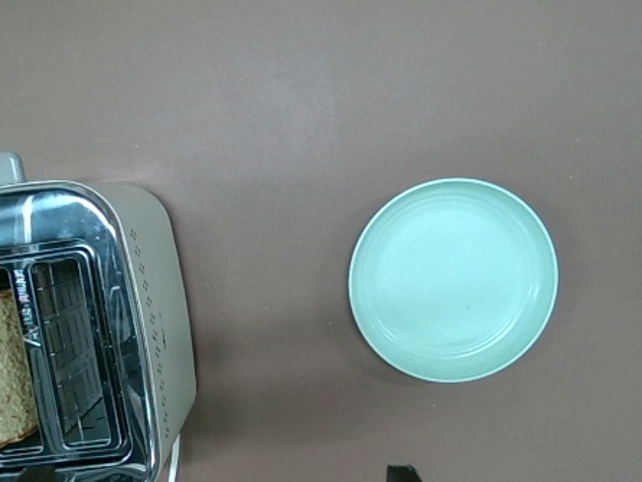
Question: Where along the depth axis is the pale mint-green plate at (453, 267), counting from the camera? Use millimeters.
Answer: Around 552 mm.

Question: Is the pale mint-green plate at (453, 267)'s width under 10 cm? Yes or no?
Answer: no

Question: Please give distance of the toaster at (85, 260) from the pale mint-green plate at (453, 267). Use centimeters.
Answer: The distance is about 35 cm.

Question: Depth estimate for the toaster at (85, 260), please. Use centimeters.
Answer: I'd say 39 cm.

